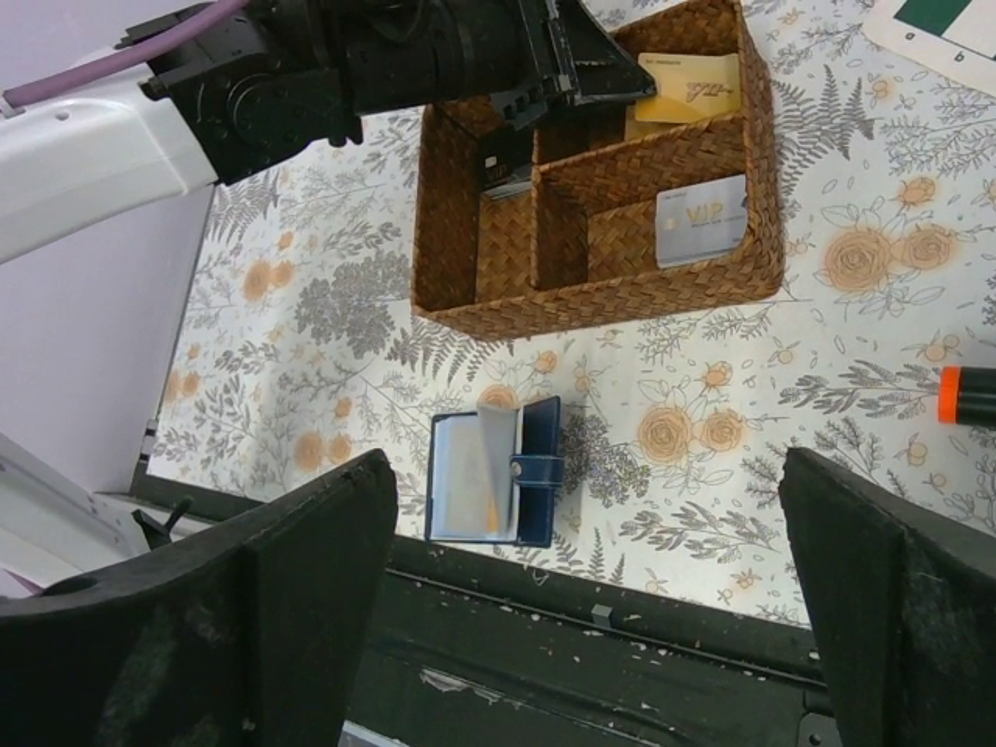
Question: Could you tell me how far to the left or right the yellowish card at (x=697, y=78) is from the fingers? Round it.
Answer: 7cm to the right.

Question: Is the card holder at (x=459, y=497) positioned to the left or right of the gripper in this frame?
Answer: That's left.

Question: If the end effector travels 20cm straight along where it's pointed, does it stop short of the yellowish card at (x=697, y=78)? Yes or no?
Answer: Yes.

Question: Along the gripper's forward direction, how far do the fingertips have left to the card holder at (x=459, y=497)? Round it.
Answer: Around 19cm forward.

